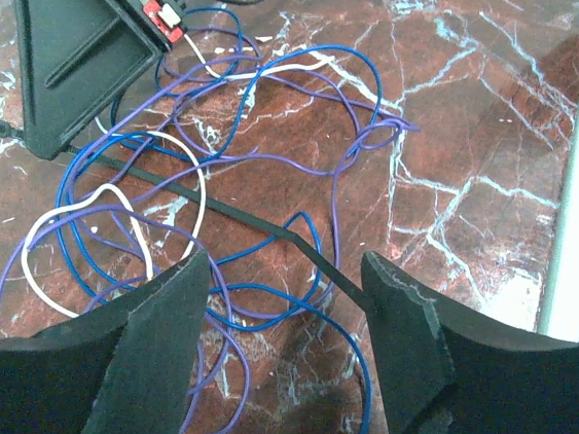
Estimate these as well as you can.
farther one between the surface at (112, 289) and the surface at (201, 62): The surface at (201, 62)
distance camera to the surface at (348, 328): 6.8 inches
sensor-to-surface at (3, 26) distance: 11.3 inches
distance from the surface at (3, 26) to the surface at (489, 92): 13.2 inches
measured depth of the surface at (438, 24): 10.3 inches
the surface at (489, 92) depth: 9.1 inches
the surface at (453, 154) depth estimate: 8.4 inches
